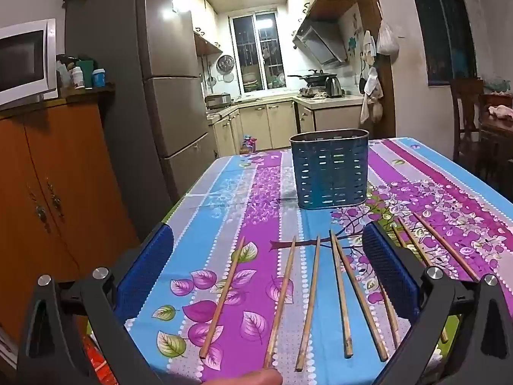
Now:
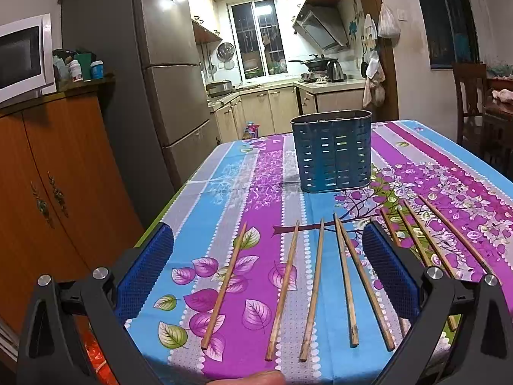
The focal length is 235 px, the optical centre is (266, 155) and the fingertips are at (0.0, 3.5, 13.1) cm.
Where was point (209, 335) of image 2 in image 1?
[207, 345]
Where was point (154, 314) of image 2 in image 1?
[153, 323]
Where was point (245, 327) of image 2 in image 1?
[243, 338]
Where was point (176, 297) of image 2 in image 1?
[175, 307]
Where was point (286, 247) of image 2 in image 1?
[283, 262]
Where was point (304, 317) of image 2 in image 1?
[300, 330]
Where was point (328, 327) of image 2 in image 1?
[323, 339]
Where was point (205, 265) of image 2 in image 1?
[203, 277]
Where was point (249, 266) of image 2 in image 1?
[246, 279]
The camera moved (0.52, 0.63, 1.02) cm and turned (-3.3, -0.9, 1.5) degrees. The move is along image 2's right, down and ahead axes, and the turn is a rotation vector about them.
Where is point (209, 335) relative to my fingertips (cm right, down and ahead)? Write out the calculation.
In image 1: (207, 345)
Lens distortion: too large to triangulate
Estimated depth: about 19.7 cm
Right of the camera: about -6.4 cm
Down from the camera: about 20.0 cm
From the fingertips = (right, down, depth) - fingertips = (-6.4, 20.0, 19.7) - (0.0, 3.5, 13.1) = (-6.4, 16.5, 6.6) cm
Would closing now pinch that exact spot? no
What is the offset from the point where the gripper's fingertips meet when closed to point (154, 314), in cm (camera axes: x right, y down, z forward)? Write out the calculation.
In image 1: (153, 323)
Lens distortion: too large to triangulate
Estimated depth: about 22.7 cm
Right of the camera: about -14.6 cm
Down from the camera: about 20.7 cm
From the fingertips = (right, down, depth) - fingertips = (-14.6, 20.7, 22.7) - (0.0, 3.5, 13.1) = (-14.6, 17.2, 9.6) cm
Would closing now pinch that exact spot? no
